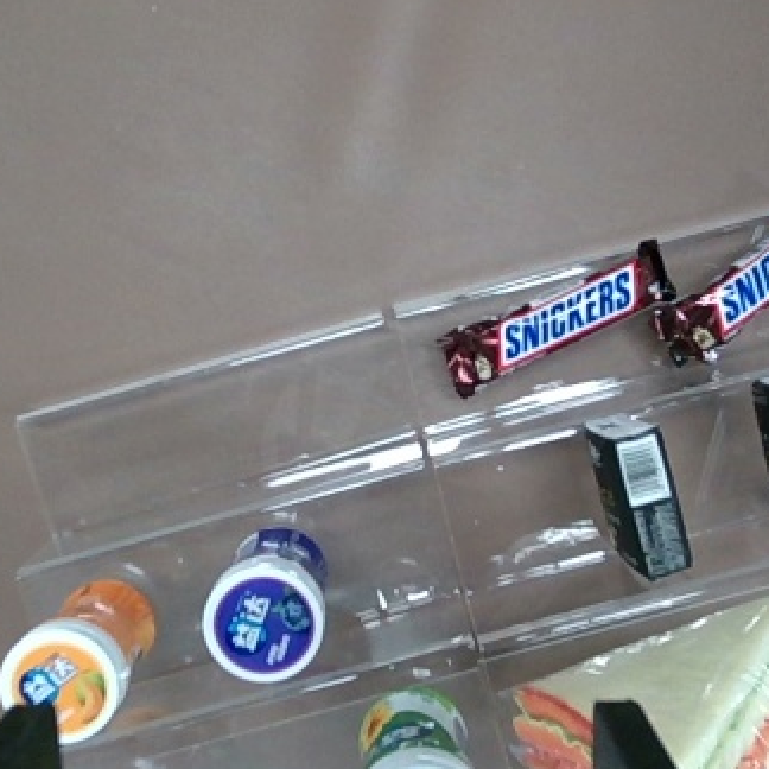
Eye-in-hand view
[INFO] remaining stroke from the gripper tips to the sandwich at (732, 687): 21.5 centimetres
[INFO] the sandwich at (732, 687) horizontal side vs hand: right
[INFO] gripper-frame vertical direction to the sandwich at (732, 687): down
